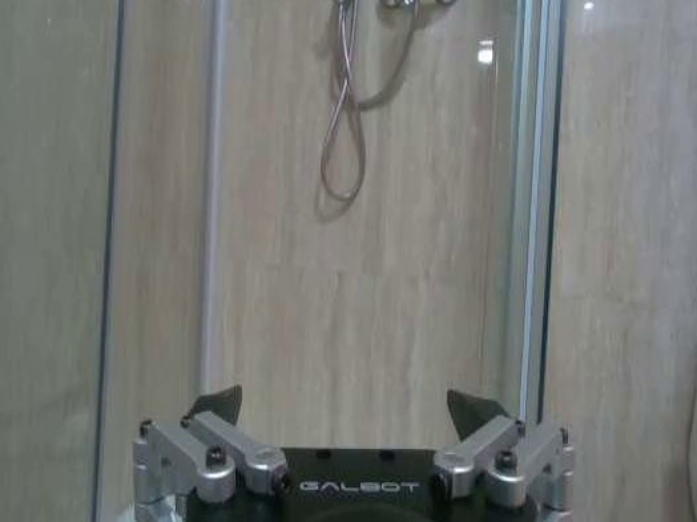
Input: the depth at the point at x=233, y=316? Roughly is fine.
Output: I'd say 116 centimeters.
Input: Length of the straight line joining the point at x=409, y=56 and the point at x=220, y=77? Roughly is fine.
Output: It comes to 52 centimeters.
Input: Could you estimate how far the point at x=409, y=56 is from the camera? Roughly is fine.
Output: Estimated at 112 centimeters.
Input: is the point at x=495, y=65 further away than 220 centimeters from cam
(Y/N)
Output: N
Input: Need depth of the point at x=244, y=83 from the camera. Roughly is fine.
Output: It's 120 centimeters away.
